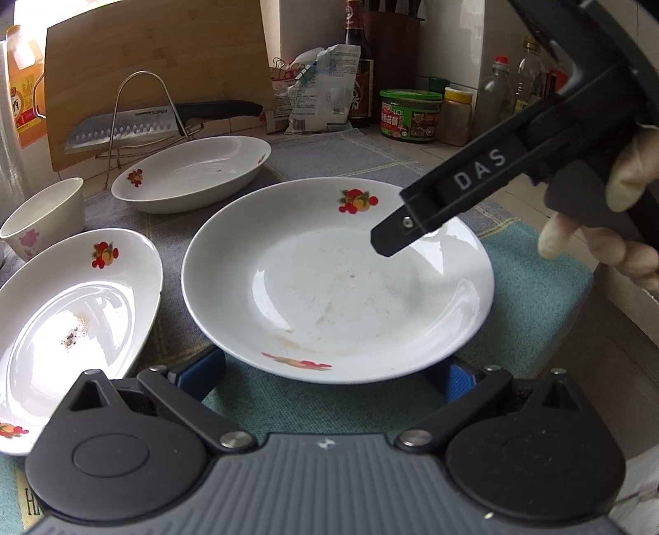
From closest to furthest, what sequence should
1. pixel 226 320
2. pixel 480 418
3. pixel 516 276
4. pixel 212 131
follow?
pixel 480 418 → pixel 226 320 → pixel 516 276 → pixel 212 131

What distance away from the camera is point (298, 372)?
0.373ft

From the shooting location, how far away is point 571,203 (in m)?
0.11

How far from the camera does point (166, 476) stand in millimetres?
43

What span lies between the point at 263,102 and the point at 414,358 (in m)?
0.43

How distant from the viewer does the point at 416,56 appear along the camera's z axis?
461 millimetres

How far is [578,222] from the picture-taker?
0.385 ft

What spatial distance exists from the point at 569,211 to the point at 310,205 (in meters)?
0.18

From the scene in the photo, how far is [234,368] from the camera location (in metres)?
0.15

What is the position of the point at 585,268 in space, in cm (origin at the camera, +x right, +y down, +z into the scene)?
(24.1, -0.8, 21.0)

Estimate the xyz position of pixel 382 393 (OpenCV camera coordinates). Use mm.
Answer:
(26, 55, 137)

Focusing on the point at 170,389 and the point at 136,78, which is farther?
the point at 136,78

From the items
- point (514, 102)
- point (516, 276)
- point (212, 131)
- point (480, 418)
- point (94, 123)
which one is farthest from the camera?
point (212, 131)

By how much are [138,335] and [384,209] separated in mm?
191

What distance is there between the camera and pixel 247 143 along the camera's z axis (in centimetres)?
33.8

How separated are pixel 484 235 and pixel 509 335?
11.2 cm

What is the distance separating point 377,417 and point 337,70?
48.8 centimetres

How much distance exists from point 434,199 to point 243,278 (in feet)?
0.41

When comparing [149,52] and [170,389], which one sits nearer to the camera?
[170,389]

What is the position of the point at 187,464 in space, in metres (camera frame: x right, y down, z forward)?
(-0.028, 0.037, 0.048)

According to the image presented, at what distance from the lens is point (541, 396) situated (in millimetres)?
67

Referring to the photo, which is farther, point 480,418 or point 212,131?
point 212,131

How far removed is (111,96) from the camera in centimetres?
28.9
